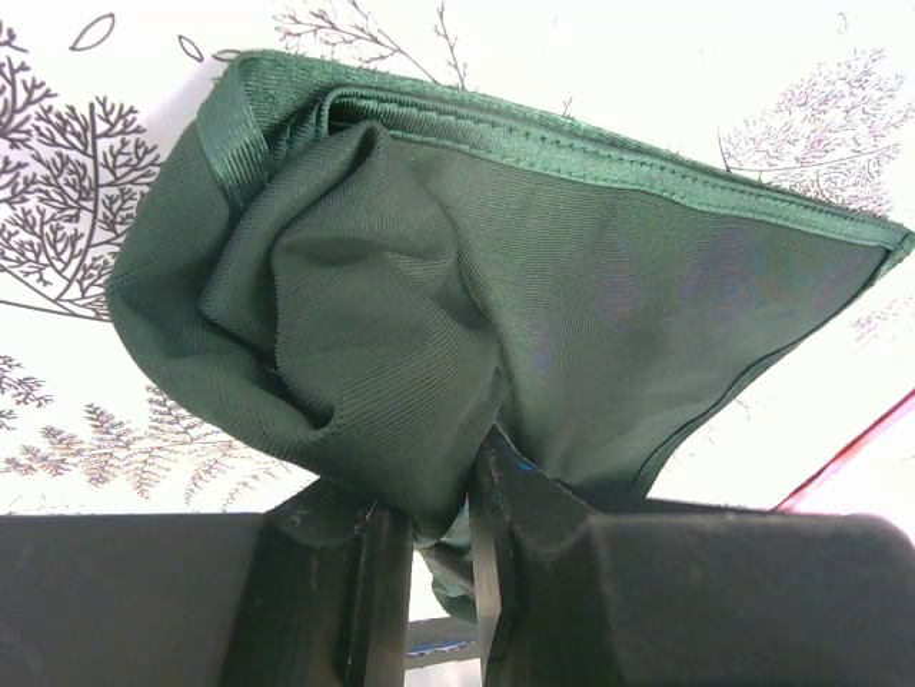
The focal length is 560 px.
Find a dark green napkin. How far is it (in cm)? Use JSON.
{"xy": [373, 268], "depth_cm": 9.6}
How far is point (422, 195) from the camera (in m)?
0.102
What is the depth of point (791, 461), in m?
0.360
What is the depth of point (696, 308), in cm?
17.2
